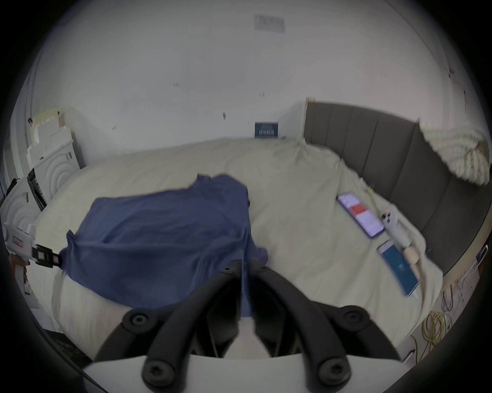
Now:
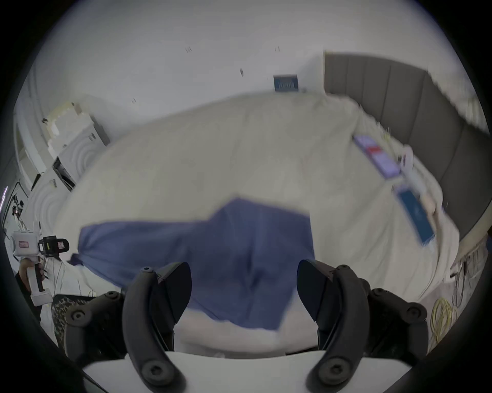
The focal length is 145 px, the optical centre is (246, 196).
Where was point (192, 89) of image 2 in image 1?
[173, 127]
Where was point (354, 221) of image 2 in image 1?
[341, 297]
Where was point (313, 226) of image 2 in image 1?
hidden
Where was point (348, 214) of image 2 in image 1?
[335, 291]
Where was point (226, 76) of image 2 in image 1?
[208, 118]
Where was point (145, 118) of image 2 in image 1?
[123, 148]
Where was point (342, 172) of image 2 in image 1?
[328, 243]
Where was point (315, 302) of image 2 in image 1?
on the gripper
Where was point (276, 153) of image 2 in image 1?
[260, 223]
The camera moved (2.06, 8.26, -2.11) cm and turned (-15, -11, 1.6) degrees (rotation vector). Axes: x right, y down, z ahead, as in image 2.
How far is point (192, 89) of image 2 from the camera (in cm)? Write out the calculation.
Match in image 1: (173, 127)
Lens distortion: too large to triangulate
Depth ≈ 87.1 cm
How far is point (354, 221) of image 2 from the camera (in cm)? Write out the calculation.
Match in image 1: (341, 297)
Lens distortion: too large to triangulate
Depth ≈ 20.5 cm
